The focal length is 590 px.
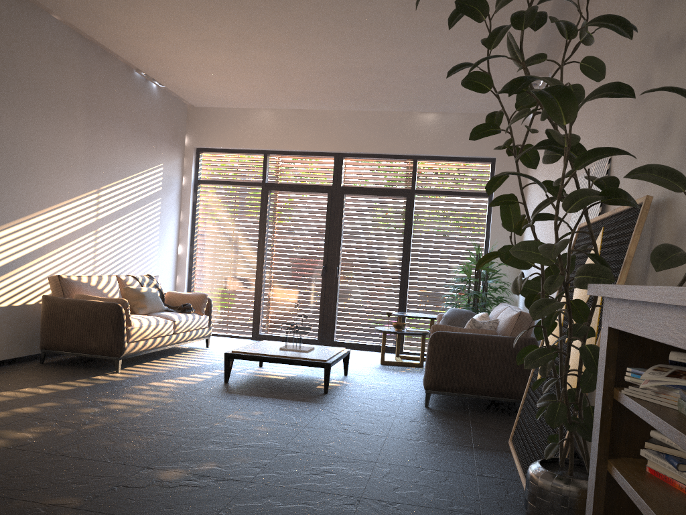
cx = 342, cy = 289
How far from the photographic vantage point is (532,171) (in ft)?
25.4

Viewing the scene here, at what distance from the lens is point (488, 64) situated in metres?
3.06

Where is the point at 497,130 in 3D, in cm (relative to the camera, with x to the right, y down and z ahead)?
(78, -81, 301)

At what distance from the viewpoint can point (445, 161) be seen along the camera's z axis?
28.4 ft

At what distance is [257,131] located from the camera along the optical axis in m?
8.98

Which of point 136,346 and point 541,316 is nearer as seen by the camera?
point 541,316

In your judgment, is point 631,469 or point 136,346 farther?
point 136,346

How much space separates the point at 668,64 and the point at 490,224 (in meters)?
5.74

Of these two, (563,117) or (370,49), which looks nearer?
(563,117)

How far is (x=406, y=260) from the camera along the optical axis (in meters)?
8.71

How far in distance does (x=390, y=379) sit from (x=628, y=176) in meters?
4.84

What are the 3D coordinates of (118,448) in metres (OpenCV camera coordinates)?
(-1.35, 0.95, 3.55)

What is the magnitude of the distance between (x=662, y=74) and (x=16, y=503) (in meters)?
3.62

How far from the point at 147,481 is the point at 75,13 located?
15.4 feet

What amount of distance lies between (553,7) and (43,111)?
5.00 metres

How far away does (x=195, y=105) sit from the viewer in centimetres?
870

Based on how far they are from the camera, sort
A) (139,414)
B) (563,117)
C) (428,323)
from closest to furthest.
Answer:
(563,117) < (139,414) < (428,323)

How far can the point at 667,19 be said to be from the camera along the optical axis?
2.84 m

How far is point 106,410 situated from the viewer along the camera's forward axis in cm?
439

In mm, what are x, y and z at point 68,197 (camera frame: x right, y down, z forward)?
(-3026, -1021, 6543)

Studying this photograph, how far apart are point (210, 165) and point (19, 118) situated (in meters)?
3.74

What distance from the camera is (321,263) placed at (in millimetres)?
9016

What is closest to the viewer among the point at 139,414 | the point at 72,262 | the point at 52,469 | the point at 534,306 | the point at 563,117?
the point at 563,117
